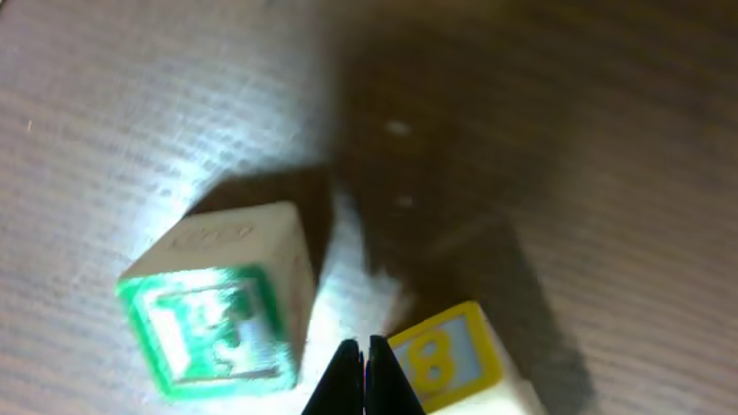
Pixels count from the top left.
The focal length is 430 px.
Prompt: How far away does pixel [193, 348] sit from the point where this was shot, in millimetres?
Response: 81 mm

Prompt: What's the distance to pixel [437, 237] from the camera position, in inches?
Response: 4.3 in

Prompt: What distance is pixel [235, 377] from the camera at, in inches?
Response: 3.3 in

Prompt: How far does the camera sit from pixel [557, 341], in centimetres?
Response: 11.9 cm

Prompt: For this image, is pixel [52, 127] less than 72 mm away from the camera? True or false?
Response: false

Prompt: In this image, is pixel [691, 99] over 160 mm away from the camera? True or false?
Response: false

